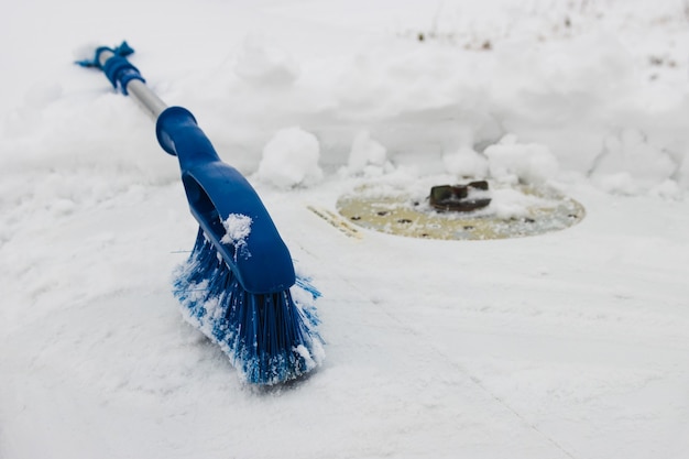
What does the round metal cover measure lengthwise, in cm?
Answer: 29.9
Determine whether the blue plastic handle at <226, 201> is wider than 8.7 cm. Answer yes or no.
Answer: No
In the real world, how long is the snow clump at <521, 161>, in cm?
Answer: 9.9
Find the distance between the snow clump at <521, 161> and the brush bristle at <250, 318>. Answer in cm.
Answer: 57.6
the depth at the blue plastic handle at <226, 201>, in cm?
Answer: 83.4
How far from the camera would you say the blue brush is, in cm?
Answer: 84.3
